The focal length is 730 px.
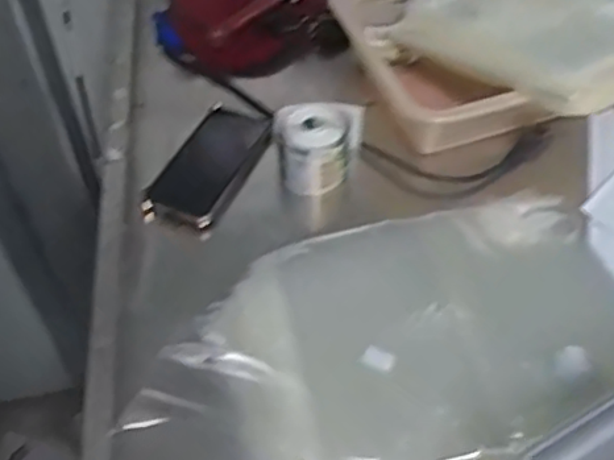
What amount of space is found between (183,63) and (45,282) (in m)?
0.70

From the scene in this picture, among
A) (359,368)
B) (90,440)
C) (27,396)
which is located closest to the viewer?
(90,440)

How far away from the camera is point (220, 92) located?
3.195 ft

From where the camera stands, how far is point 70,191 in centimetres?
142.8

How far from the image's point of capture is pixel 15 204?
4.464 ft

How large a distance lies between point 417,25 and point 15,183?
2.634 feet

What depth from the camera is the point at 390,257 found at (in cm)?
71.4

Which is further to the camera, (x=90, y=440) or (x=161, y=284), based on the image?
(x=161, y=284)

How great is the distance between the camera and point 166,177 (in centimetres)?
77.3

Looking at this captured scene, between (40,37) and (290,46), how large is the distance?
517 millimetres

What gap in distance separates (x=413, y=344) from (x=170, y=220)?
0.28 metres

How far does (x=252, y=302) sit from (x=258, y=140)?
22.9 cm

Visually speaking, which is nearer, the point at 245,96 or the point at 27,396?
the point at 245,96

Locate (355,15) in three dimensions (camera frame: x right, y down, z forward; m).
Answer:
(0.059, -0.264, 0.888)

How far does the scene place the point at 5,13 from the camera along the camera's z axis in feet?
3.52

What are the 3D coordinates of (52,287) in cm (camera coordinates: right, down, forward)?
(-50.7, 11.4, 151.2)

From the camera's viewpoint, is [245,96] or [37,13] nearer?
[245,96]

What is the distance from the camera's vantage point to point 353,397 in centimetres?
63.8

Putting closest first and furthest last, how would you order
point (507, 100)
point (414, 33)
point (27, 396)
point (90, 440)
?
point (90, 440)
point (507, 100)
point (414, 33)
point (27, 396)

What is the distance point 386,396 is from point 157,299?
0.23 m

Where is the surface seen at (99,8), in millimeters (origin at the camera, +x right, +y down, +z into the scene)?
(-346, -373, 1244)

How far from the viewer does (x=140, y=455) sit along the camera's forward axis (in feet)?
1.97

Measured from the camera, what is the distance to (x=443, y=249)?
71.8 cm
